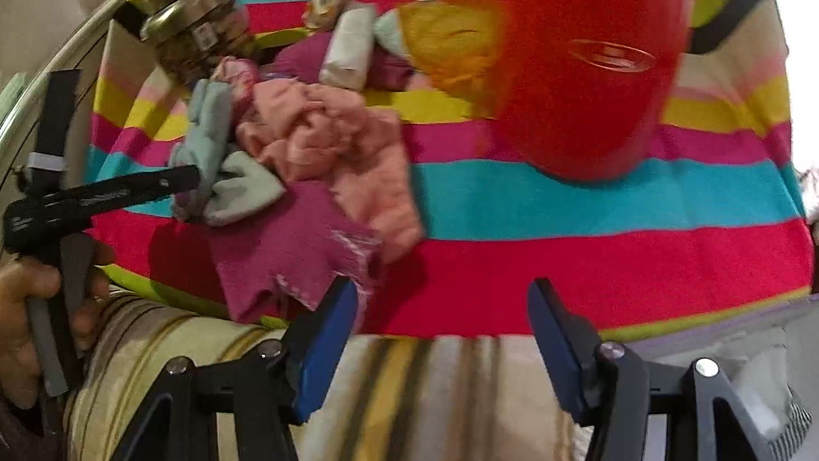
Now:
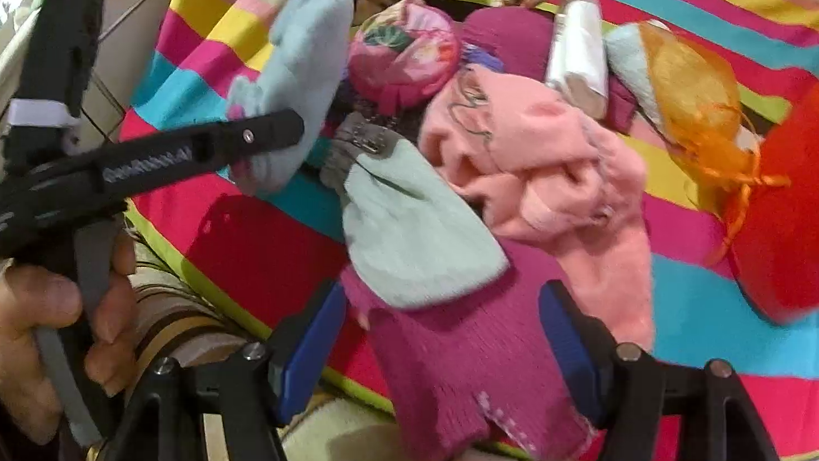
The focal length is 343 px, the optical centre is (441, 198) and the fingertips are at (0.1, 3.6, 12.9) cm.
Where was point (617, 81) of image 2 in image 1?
[389, 56]
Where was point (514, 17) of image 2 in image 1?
[310, 42]
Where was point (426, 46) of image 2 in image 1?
[237, 85]
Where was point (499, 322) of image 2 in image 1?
[283, 228]
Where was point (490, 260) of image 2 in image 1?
[271, 191]
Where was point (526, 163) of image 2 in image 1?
[281, 127]
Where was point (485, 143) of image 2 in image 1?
[261, 125]
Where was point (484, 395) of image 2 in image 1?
[280, 276]
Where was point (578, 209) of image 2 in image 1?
[317, 142]
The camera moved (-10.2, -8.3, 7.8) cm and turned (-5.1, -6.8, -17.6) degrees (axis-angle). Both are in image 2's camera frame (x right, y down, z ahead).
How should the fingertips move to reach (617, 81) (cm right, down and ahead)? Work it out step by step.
In image 1: (389, 56)
Lens distortion: too large to triangulate
Estimated depth ≈ 23.3 cm
Right of the camera ≈ 13.9 cm
Down from the camera ≈ -9.2 cm
Offset = (right, down, depth) - fingertips = (13.9, -9.2, 23.3) - (0.1, 3.6, 12.9) = (13.8, -12.8, 10.4) cm
Would closing now pinch that exact spot? no
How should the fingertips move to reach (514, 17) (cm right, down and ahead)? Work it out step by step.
In image 1: (310, 42)
Lens distortion: too large to triangulate
Estimated depth ≈ 24.3 cm
Right of the camera ≈ 5.9 cm
Down from the camera ≈ -14.4 cm
Offset = (right, down, depth) - fingertips = (5.9, -14.4, 24.3) - (0.1, 3.6, 12.9) = (5.8, -18.0, 11.4) cm
Would closing now pinch that exact spot? no
